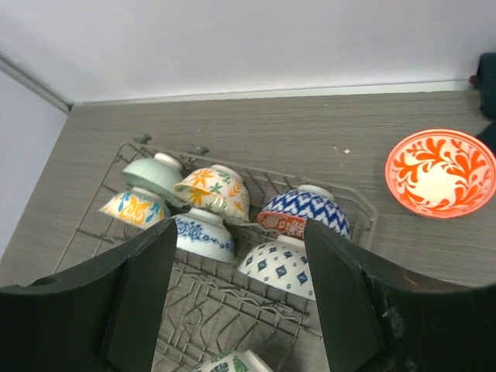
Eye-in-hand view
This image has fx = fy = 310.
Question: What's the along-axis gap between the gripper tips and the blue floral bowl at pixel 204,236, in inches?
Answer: Depth-wise, along the approach, the blue floral bowl at pixel 204,236 lies in front of the fingers by 4.7 in.

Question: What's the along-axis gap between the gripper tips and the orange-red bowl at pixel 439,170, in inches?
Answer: Depth-wise, along the approach, the orange-red bowl at pixel 439,170 lies in front of the fingers by 7.3 in.

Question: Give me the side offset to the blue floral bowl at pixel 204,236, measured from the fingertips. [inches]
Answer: The lateral offset of the blue floral bowl at pixel 204,236 from the gripper fingertips is 1.9 in to the left.

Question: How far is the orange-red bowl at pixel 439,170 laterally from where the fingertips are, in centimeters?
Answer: The sideways correction needed to align the end effector with the orange-red bowl at pixel 439,170 is 25.4 cm to the right.

